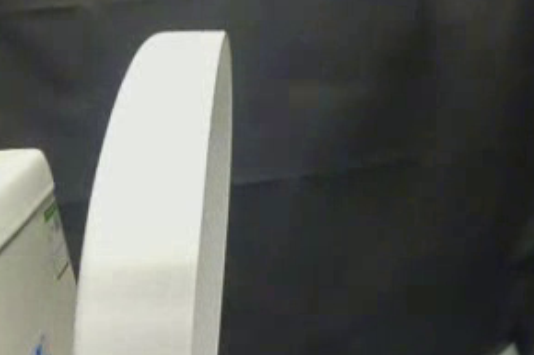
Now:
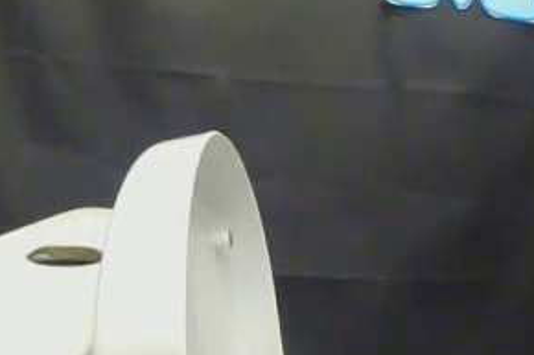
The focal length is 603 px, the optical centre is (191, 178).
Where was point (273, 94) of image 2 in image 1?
[144, 12]
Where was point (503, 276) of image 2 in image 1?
[419, 160]
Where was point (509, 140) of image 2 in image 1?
[396, 23]
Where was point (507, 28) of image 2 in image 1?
out of view
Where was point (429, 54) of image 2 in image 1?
out of view
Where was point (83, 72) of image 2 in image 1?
out of view
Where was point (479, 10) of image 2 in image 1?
out of view
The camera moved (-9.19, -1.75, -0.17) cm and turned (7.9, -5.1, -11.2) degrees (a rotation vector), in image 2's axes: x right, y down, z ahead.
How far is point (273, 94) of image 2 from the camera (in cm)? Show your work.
Match in image 1: (144, 12)
Lens distortion: too large to triangulate
Depth by eye ≈ 108.4 cm
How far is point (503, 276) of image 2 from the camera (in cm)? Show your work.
Match in image 1: (419, 160)
Lens distortion: too large to triangulate
Depth by eye ≈ 107.6 cm
